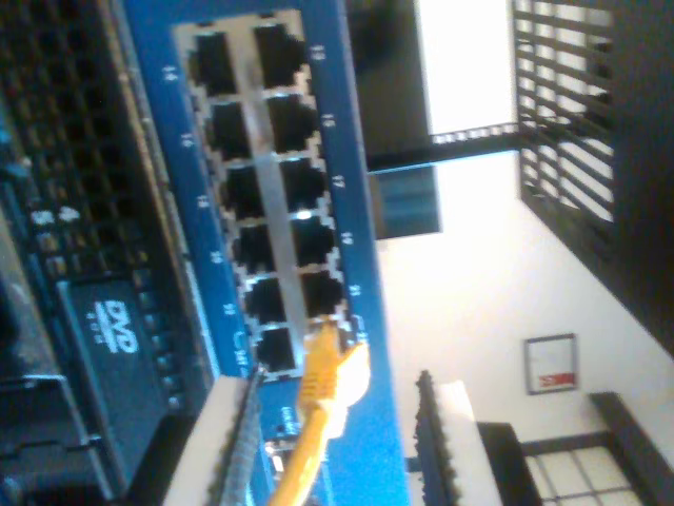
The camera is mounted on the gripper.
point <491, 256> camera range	433.6 cm
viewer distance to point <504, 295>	455.4 cm
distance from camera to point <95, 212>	13.4 cm
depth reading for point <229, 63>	13.4 cm
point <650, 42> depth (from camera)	31.5 cm
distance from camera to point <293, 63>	13.5 cm
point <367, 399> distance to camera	16.9 cm
